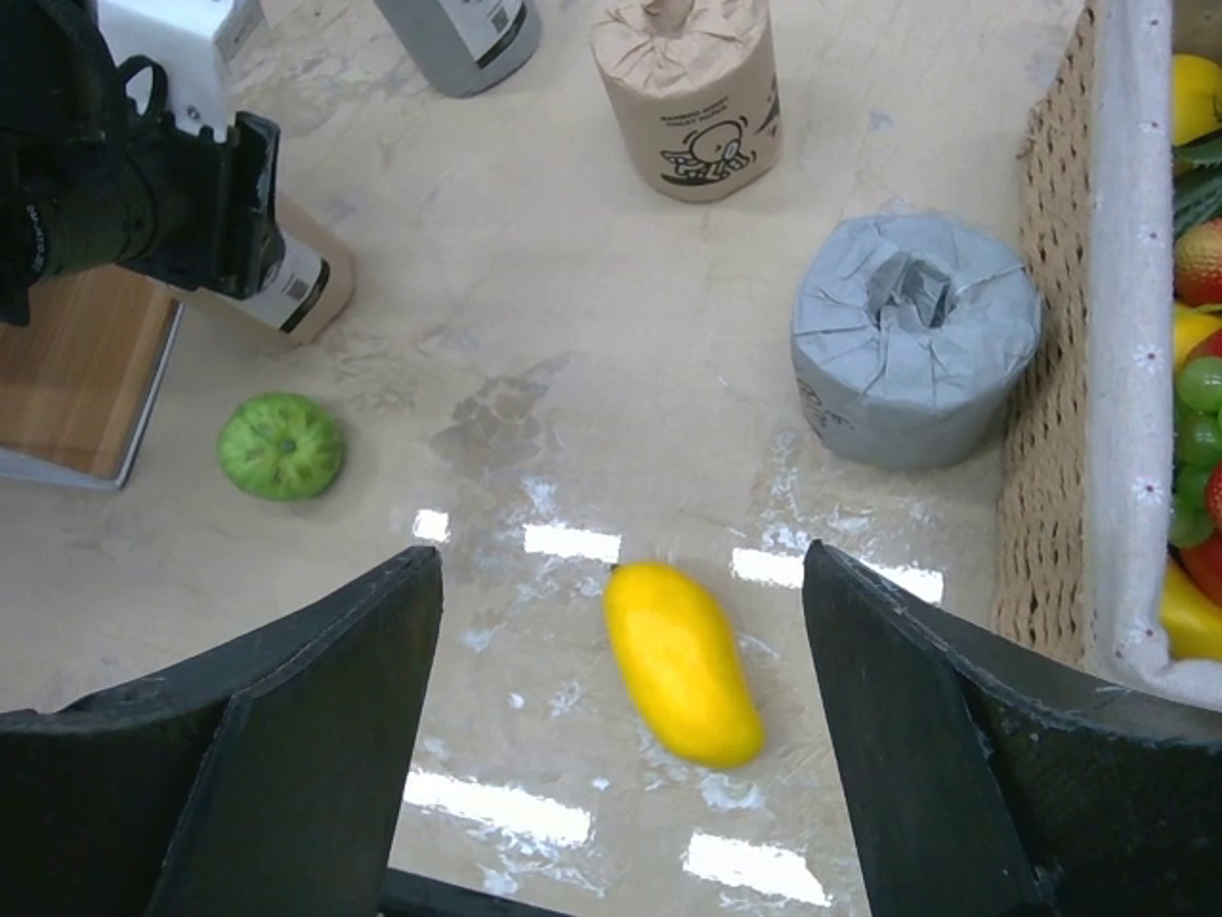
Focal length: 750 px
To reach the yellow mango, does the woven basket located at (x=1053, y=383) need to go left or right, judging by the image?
Left.
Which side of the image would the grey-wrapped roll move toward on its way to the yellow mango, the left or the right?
Left.
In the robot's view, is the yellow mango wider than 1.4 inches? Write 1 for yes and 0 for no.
1
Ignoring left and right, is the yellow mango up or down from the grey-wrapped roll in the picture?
Down.
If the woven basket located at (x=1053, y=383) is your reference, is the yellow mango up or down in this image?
Down.
